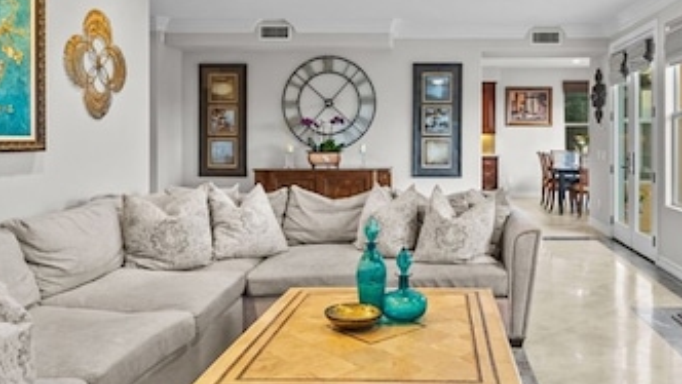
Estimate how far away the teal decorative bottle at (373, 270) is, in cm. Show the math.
Endpoints: (372, 217), (372, 306)
Actual size: about 37.3 cm
Apparent size = 306 - 217 = 89 px
Focal length: about 570 px
Distance = focal length * actual size / apparent size = 570 * 37.3 / 89 = 238.9 cm
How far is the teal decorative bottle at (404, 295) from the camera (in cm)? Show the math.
Endpoints: (411, 251), (388, 322)
Actual size: about 30.0 cm
Apparent size = sqrt((411 - 388)^2 + (322 - 251)^2) = 75 px
Distance = focal length * actual size / apparent size = 570 * 30.0 / 75 = 228.0 cm
